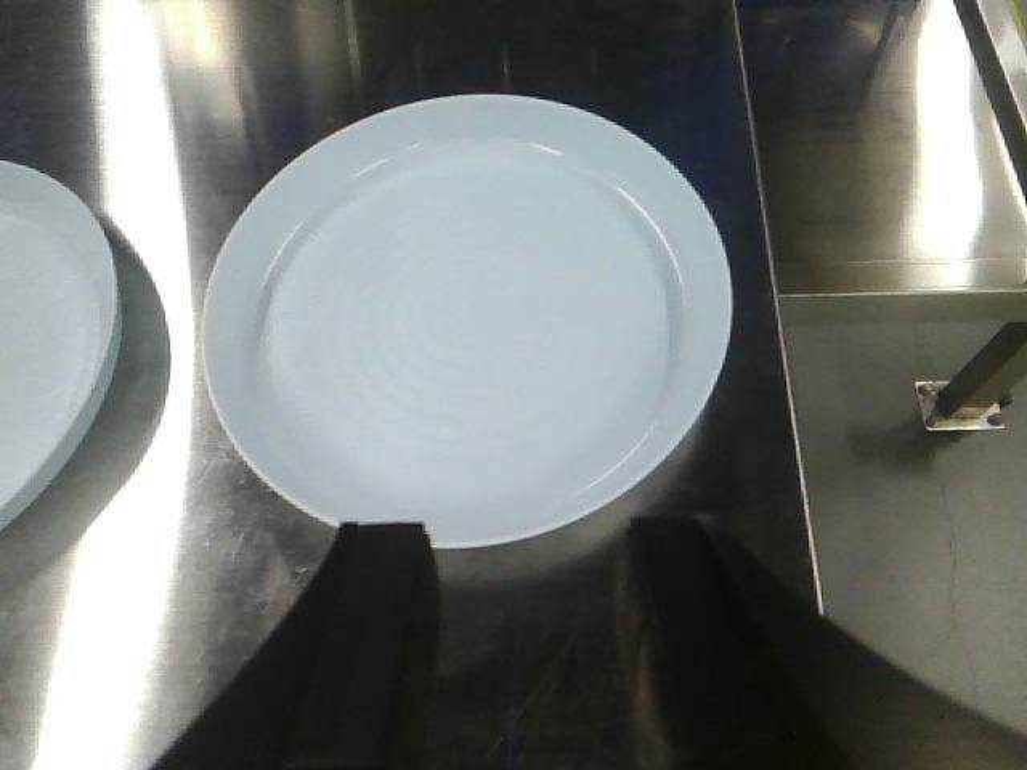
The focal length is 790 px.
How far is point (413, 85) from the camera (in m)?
0.36
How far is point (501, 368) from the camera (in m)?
0.28
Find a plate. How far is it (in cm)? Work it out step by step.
Pixel: (469, 308)
Edge pixels: (217, 262), (717, 374)
Size in the image = √((717 - 217)² + (374 - 262)²) = 512 px
Real size ≈ 18.5 cm
Depth = focal length · real size / size in the image = 790 · 18.5 / 512 = 28.5 cm
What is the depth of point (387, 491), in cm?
26.3
